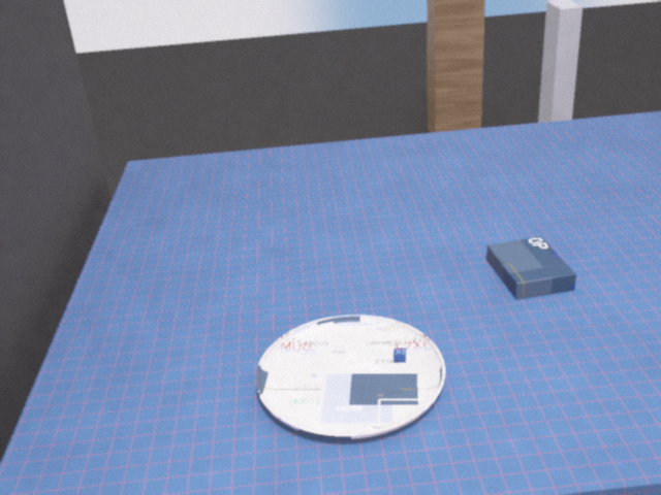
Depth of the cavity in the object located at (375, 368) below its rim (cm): 0.9
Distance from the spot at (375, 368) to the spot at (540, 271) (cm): 20.2
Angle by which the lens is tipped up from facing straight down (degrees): 61
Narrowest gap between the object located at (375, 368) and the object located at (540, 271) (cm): 11.3
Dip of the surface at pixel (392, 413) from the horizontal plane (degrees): 0
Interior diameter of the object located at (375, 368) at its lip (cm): 15.3
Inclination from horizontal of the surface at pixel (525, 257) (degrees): 0
